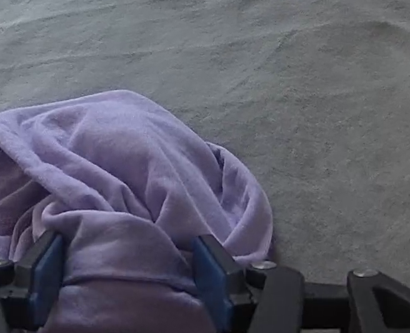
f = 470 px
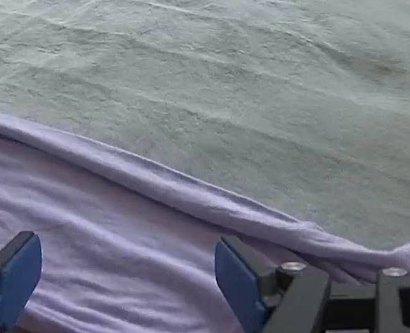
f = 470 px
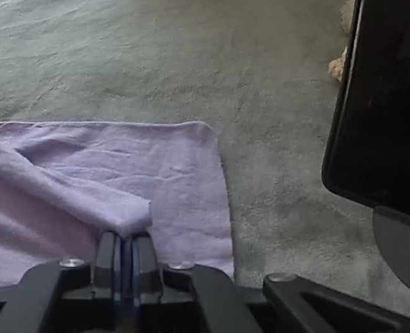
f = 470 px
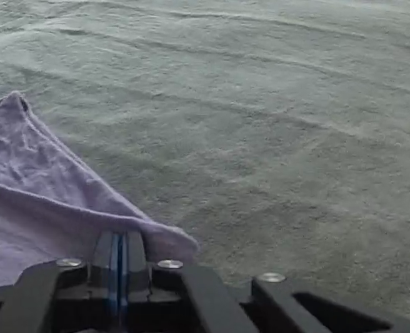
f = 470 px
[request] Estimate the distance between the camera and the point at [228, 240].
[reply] Around 16.9 centimeters.
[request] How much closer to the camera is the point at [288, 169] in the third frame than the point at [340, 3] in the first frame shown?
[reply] 8.2 centimeters.
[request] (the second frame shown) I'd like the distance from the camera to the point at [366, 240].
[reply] Around 22.4 centimeters.
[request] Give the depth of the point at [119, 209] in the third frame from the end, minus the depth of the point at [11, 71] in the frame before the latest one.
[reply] -6.0 centimeters.
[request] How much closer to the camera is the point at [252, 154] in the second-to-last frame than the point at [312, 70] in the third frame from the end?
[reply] 11.1 centimeters.
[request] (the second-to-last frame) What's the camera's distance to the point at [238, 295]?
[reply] Around 9.0 centimeters.
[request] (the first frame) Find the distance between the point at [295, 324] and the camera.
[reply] Around 7.7 centimeters.
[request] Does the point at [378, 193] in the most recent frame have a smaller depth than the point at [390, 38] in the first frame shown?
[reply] Yes.
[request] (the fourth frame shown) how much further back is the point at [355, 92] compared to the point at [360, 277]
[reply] Around 9.5 centimeters.
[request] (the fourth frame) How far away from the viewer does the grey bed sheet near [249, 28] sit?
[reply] Around 31.8 centimeters.
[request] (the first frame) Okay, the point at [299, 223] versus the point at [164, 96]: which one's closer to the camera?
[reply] The point at [299, 223].
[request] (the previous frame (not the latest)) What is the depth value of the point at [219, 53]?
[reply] Around 28.8 centimeters.
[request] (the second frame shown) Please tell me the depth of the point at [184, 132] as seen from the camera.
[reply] Around 27.7 centimeters.
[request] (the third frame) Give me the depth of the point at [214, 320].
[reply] Around 7.8 centimeters.
